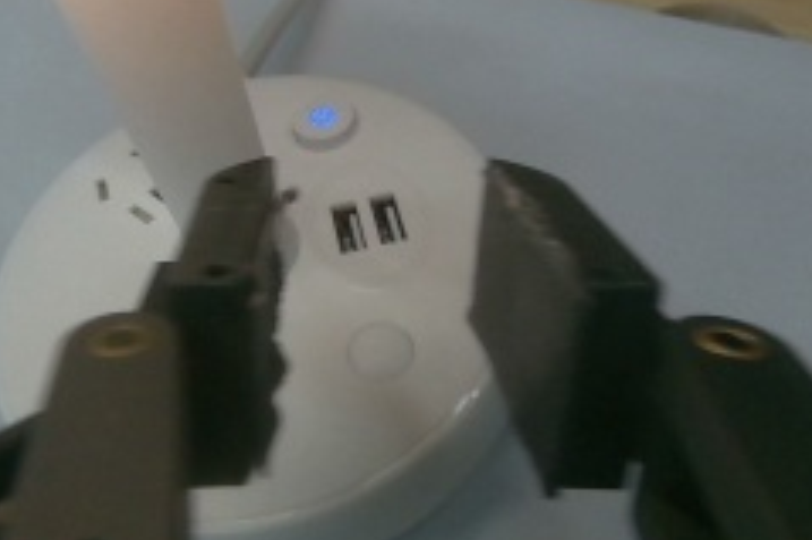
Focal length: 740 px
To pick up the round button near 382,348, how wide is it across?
About 0.5 inches
